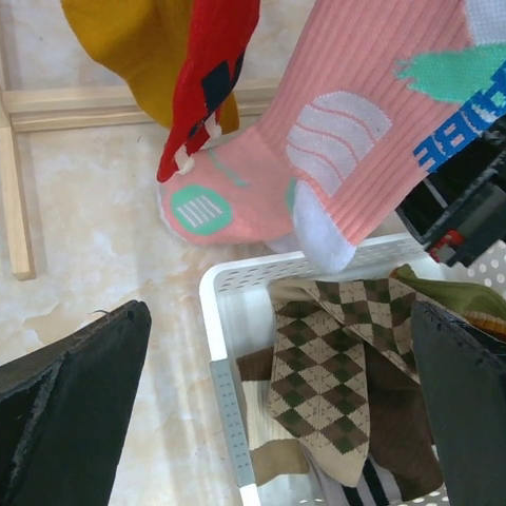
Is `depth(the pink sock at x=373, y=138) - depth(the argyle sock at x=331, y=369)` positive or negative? negative
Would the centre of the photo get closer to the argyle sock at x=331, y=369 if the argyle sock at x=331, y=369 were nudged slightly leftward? yes
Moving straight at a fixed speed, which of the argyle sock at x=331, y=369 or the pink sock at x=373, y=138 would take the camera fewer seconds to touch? the pink sock
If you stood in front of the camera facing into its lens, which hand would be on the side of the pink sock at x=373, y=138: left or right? left
